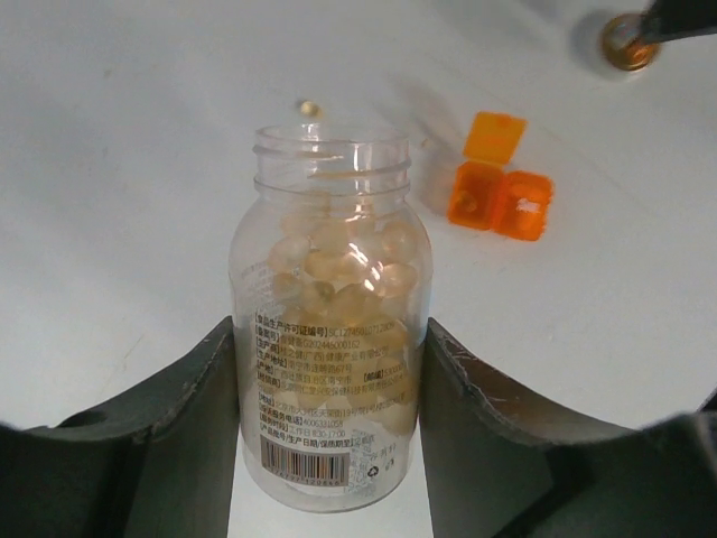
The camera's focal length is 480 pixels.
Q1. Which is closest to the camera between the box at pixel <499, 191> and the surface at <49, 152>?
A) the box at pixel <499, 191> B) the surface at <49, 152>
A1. A

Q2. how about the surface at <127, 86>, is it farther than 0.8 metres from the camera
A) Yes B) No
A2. B

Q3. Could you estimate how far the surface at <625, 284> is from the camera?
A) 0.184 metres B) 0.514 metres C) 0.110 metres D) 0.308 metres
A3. D

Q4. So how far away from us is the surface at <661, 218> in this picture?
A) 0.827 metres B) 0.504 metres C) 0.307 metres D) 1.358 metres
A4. C

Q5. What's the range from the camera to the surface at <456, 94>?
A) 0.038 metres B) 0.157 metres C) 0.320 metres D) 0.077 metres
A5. C

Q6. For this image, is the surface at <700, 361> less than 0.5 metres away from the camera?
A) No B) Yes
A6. B

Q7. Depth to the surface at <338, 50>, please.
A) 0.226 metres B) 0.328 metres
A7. B

